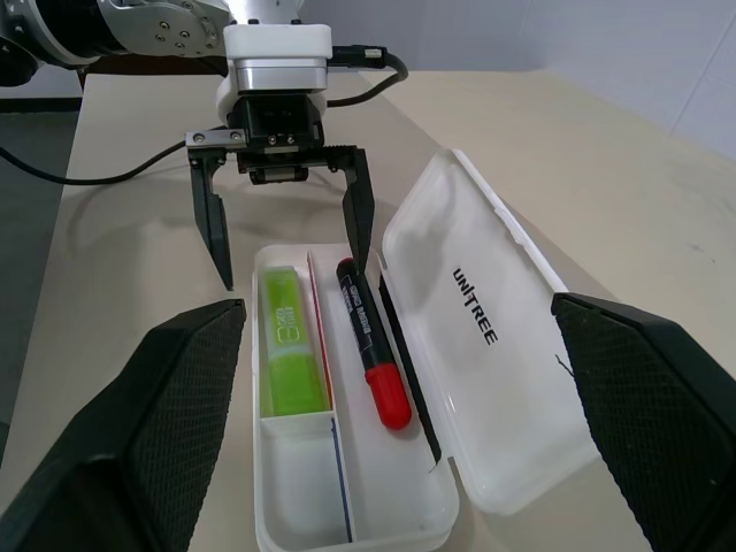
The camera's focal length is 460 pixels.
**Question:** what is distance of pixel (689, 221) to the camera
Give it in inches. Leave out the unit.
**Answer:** 16.9

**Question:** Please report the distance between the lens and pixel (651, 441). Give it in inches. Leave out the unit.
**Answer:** 2.7

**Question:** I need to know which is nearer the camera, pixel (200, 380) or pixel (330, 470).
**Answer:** pixel (200, 380)

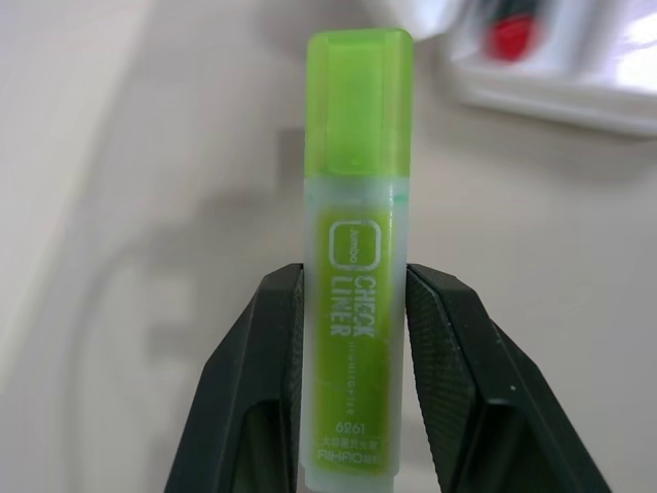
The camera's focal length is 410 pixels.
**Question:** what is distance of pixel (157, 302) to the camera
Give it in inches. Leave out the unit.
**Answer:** 6.6

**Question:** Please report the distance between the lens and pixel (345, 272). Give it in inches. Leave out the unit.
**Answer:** 3.7

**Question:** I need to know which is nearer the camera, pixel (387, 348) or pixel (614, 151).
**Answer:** pixel (387, 348)

